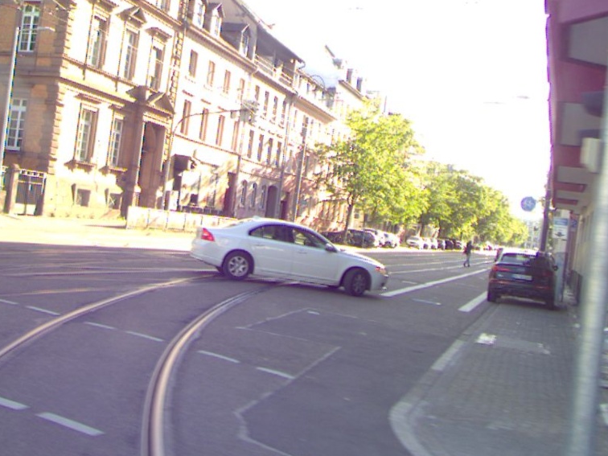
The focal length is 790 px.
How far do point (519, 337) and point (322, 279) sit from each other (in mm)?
4978

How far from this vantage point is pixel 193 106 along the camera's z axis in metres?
47.1

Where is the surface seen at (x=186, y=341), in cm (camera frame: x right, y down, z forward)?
(-134, 123, 889)

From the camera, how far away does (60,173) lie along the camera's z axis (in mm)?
34513

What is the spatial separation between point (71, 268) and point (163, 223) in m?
24.5

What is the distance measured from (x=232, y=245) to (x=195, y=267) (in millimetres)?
1872

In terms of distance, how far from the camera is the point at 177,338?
901cm

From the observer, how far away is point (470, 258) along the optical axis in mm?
57567

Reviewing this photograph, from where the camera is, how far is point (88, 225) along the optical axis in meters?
32.3

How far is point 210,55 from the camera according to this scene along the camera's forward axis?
4838 cm

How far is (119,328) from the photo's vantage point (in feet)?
29.7

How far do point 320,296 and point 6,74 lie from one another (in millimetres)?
23815

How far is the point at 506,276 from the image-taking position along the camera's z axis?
24455mm

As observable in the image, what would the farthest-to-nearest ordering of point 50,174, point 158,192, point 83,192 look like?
1. point 158,192
2. point 83,192
3. point 50,174

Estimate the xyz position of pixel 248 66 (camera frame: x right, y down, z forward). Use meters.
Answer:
(-3.99, -10.80, 54.68)

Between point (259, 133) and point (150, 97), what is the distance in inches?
739

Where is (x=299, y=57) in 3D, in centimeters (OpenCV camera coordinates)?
(-56, -1318, 6397)

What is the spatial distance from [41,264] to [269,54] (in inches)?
1889

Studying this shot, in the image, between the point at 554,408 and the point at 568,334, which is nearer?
the point at 554,408

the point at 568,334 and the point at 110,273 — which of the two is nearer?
the point at 110,273

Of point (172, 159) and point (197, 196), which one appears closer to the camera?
point (172, 159)

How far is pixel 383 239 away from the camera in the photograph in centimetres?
7659

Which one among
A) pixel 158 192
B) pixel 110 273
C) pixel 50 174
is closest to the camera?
pixel 110 273
